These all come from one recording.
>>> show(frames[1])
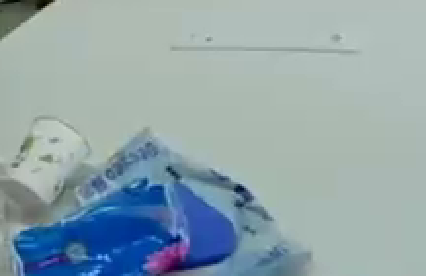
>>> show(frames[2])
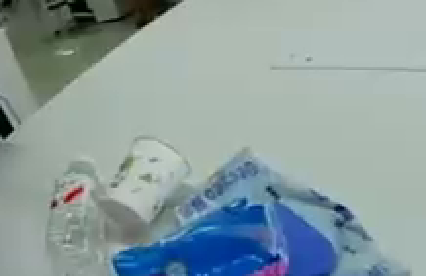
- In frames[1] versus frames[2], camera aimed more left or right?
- right
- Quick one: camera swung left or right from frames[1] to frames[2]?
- left
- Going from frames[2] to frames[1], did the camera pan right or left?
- right
